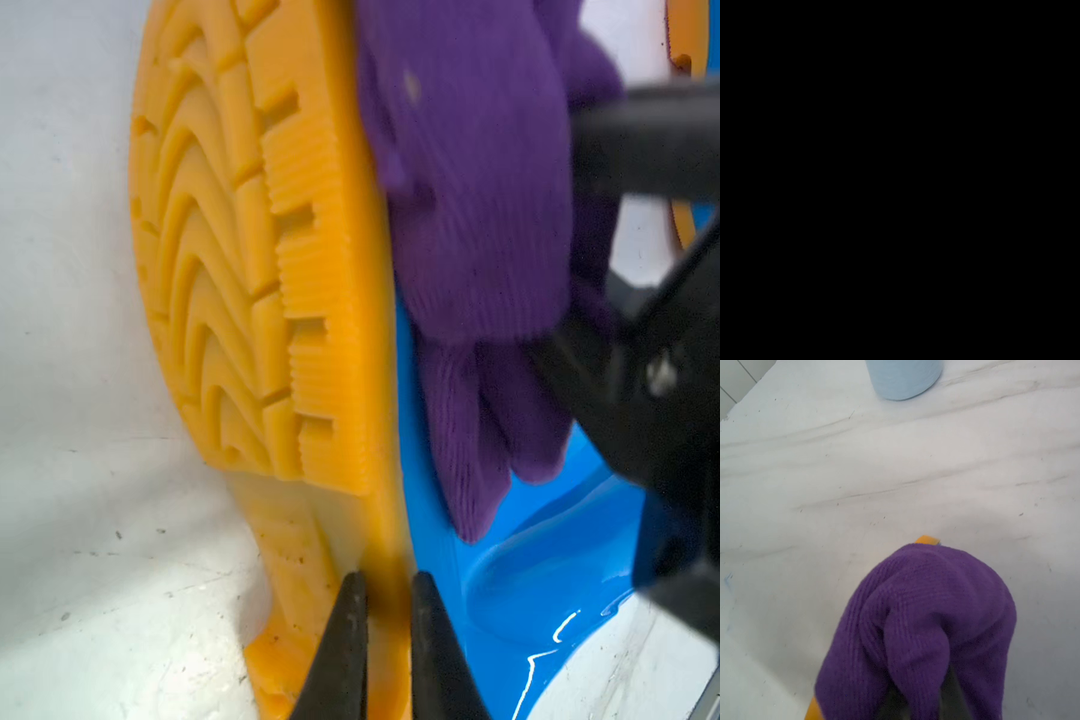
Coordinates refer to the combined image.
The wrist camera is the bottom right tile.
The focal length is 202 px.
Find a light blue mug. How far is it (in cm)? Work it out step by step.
Location: (903, 378)
Endpoints: (870, 380), (937, 380)
Size in the image = 937 - 870 = 67 px
True size ≈ 8.9 cm
Depth = focal length · true size / size in the image = 202 · 8.9 / 67 = 26.8 cm
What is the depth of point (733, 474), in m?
0.29
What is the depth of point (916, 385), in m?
0.27
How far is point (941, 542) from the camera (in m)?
0.19
